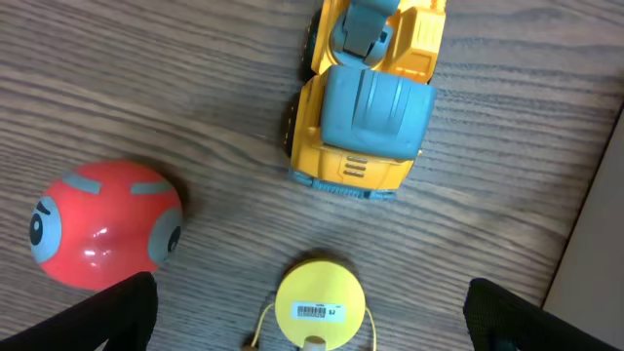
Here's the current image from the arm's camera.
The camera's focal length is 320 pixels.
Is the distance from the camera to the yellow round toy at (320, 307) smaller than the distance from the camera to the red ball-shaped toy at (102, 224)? No.
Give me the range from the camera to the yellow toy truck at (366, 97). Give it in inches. Around 4.4 in.
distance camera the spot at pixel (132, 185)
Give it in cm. Around 13.1 cm.
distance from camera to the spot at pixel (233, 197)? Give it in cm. Around 17.8 cm.
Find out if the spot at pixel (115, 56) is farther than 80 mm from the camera Yes.
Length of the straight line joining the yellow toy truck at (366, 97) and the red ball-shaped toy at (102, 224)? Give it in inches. Around 4.3 in.
